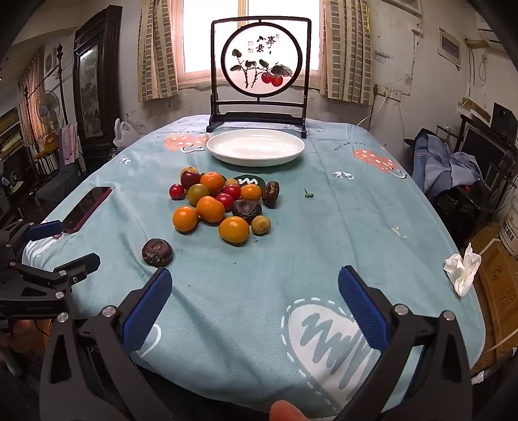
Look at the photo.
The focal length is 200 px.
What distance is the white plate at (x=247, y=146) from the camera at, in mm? 545
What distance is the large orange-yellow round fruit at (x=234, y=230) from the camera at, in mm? 260
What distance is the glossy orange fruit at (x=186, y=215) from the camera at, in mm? 277
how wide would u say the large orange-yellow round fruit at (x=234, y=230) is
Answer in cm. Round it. 4
